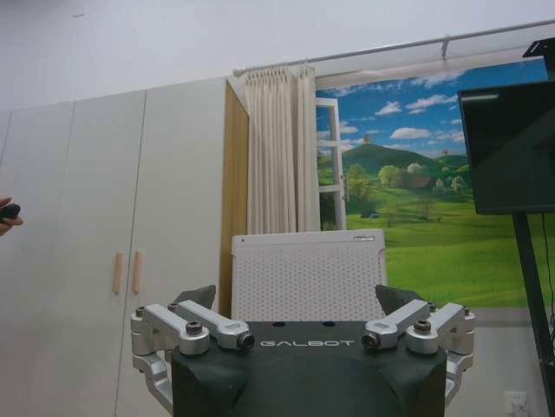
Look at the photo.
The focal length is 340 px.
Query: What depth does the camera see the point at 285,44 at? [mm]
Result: 2099 millimetres
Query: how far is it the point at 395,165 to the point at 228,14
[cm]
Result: 152.6 centimetres
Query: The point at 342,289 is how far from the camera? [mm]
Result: 1164 millimetres
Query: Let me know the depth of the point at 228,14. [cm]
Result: 226.6 centimetres
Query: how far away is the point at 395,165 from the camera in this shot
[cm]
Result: 175.7 centimetres
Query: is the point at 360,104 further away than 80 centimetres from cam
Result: yep
